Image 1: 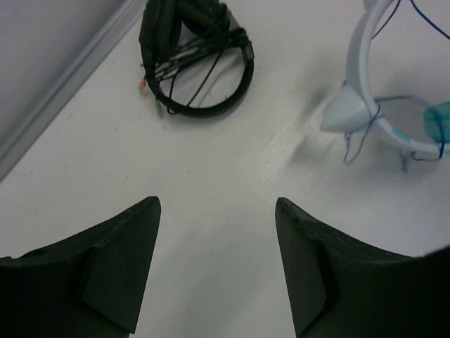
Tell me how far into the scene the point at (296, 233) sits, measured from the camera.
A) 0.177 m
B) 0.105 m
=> B
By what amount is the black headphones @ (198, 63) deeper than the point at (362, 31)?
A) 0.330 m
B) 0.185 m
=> B
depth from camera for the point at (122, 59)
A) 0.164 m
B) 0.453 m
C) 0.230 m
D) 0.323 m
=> B
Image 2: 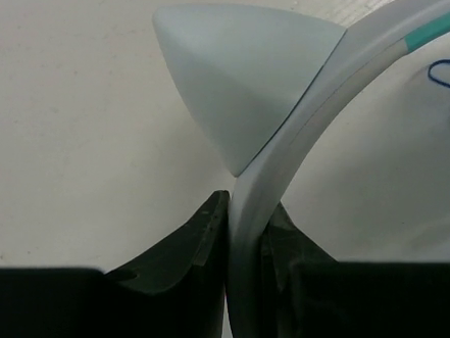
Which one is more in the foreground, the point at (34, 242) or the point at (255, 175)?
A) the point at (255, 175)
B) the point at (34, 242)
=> A
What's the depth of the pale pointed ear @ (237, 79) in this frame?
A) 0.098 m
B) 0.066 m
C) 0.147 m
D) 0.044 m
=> A
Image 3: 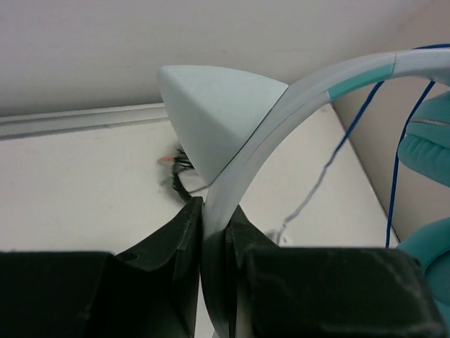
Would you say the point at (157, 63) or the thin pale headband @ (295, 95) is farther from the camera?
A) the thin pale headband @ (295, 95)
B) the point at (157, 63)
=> B
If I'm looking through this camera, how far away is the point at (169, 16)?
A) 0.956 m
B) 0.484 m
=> B
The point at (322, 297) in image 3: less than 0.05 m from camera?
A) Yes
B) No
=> A
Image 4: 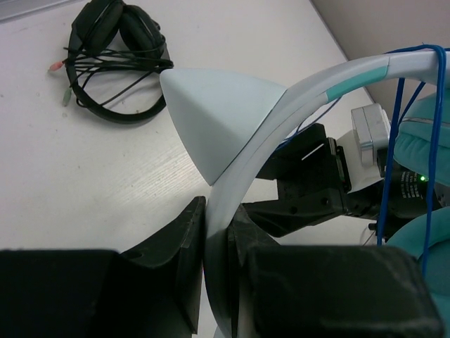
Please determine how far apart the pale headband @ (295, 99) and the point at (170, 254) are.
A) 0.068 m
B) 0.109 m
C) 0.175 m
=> A
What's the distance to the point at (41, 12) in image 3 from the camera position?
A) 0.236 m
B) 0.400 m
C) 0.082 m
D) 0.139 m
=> B
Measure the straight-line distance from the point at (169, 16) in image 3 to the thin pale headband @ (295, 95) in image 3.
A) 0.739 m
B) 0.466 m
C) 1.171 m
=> B
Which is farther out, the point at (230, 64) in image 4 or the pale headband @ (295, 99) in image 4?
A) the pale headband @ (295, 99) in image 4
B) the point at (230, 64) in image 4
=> B
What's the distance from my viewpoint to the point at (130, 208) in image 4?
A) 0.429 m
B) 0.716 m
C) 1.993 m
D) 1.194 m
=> A
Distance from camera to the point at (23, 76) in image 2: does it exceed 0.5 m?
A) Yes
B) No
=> B
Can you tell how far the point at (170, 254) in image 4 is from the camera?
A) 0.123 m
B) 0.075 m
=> B
